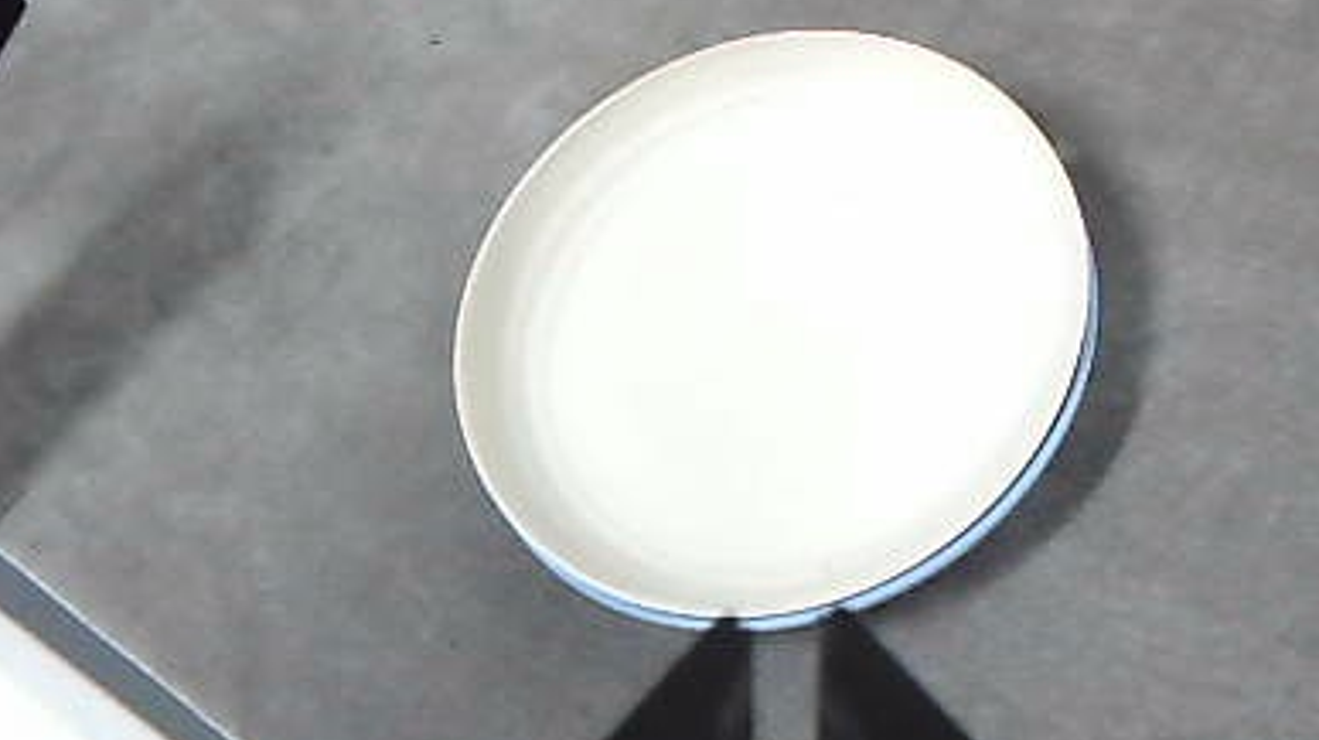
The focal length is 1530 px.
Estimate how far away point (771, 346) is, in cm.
48.6
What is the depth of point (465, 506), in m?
0.501
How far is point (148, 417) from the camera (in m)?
0.560
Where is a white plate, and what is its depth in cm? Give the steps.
Pixel: (775, 325)
Edge pixels: (482, 479), (1067, 186)
Apparent size = sqrt((1067 - 482)^2 + (479 - 186)^2) = 654 px
Real size ≈ 20.1 cm
Distance = focal length * real size / apparent size = 1530 * 20.1 / 654 = 47.0 cm
